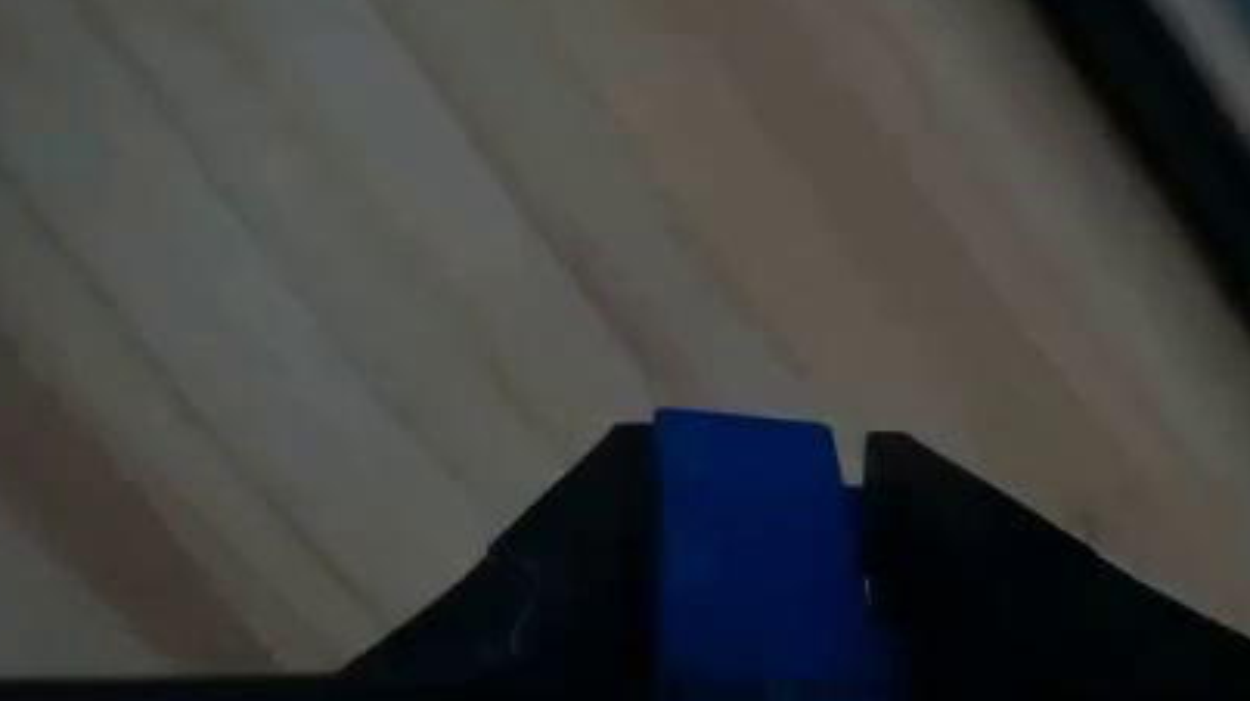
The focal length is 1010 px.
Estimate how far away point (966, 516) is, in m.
0.084
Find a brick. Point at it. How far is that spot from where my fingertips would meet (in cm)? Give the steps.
Where the fingertips would meet: at (769, 470), depth ≈ 10.9 cm
Brick: at (752, 621), depth ≈ 8.7 cm
Ahead = object depth - fingertip depth = 8.7 - 10.9 = -2.2 cm
Right of the fingertips ≈ -0.4 cm
Down from the fingertips ≈ 1.0 cm
Distance = √(ahead² + right² + down²) = √((-2.2)² + (-0.4)² + 1.0²) = 2.4 cm
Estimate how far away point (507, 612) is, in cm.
6.6
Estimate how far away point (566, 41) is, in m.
0.242
